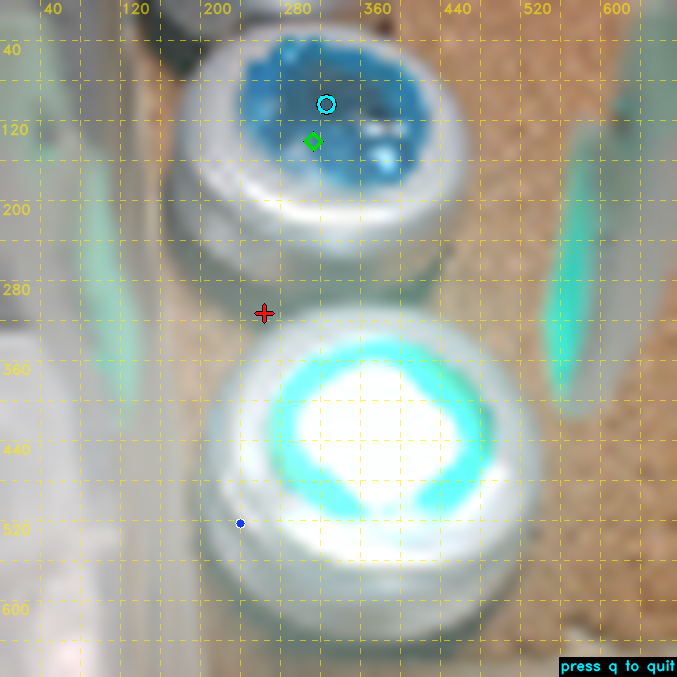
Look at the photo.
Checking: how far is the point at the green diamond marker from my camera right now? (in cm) 28.7
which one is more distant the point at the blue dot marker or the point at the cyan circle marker point at the cyan circle marker
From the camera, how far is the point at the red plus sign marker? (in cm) 30.1
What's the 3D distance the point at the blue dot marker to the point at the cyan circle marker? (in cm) 10.1
